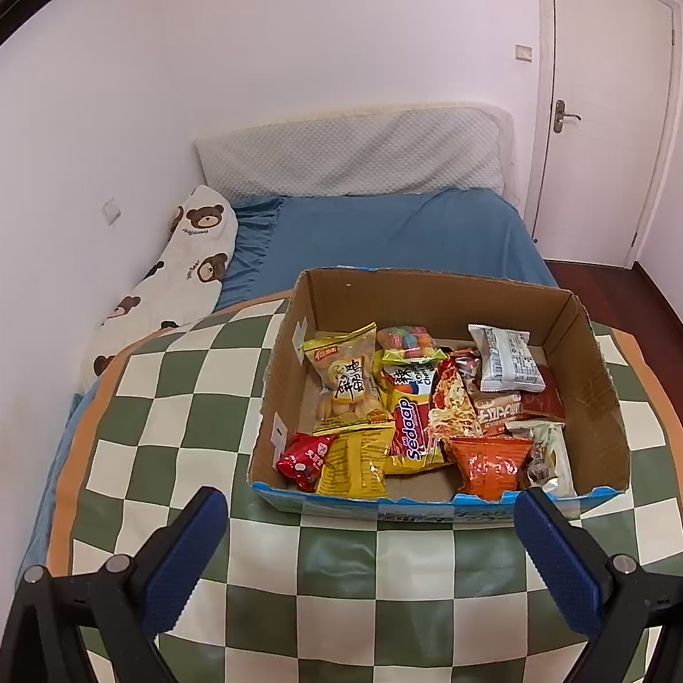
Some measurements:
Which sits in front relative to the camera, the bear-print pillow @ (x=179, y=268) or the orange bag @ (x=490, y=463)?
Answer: The orange bag, by the look of it.
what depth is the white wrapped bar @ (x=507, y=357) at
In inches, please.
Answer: Approximately 14.8 in.
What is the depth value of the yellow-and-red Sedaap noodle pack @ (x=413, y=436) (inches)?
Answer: Close to 14.1 in.
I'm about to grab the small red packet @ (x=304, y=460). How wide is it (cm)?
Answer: Maybe 4.0 cm.
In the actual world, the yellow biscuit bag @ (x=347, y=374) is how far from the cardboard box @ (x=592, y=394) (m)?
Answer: I get 0.275 m.
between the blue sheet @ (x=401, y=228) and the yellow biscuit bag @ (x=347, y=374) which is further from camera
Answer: The blue sheet, it's more distant.
